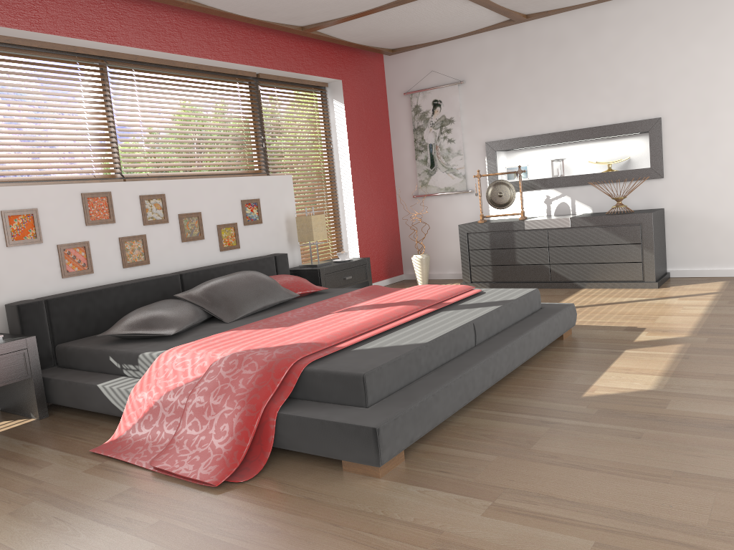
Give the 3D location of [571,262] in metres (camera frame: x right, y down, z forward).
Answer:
(1.75, -0.11, 5.44)

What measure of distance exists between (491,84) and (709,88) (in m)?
1.90

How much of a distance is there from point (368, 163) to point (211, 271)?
2.63m

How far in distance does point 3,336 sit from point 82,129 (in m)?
1.57

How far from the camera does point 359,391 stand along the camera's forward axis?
2324 millimetres

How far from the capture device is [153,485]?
89.4 inches

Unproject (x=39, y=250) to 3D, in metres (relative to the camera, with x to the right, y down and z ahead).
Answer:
(-1.88, -0.14, 3.65)

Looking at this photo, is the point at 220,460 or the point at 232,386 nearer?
the point at 220,460

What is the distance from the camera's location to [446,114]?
647cm

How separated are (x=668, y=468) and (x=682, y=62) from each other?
14.1ft

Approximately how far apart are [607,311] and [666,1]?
2758mm

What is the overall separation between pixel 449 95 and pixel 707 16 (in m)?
2.33

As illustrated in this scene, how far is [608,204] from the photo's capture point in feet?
18.8

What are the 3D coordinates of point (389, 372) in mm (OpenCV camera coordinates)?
(87, 376, 2441)

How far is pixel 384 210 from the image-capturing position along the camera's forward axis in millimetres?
6782

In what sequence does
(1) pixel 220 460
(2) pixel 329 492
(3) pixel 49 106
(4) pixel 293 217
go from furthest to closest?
1. (4) pixel 293 217
2. (3) pixel 49 106
3. (1) pixel 220 460
4. (2) pixel 329 492

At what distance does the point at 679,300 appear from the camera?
4532 mm

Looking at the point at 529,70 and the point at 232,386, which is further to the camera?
the point at 529,70

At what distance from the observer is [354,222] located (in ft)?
20.9

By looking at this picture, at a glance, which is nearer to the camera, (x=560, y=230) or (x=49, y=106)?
(x=49, y=106)

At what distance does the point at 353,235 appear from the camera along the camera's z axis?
21.0 feet

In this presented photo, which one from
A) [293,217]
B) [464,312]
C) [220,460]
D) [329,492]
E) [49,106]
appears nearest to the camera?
[329,492]

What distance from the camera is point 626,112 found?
5.53m
